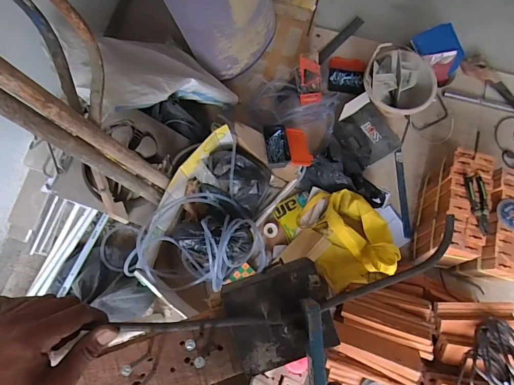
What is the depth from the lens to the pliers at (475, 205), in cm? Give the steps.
Edge pixels: (472, 175), (487, 235)
Real span across the line of sight ≈ 19.3 cm
Apparent span = sqrt((487 - 472)^2 + (235 - 175)^2) = 62 px
Focal length ≈ 350 px
Depth = focal length * real span / apparent span = 350 * 19.3 / 62 = 109.0 cm
